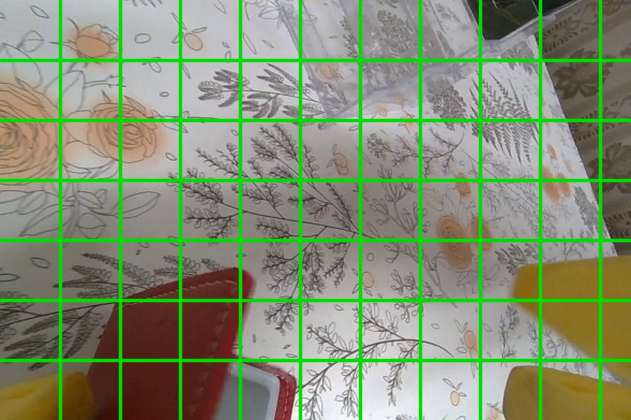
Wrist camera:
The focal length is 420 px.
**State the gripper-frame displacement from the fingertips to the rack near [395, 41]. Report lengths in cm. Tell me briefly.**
It's 7.7 cm right, 6.6 cm up and 28.3 cm forward.

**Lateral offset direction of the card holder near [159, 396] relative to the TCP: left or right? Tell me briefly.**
The card holder near [159, 396]? left.

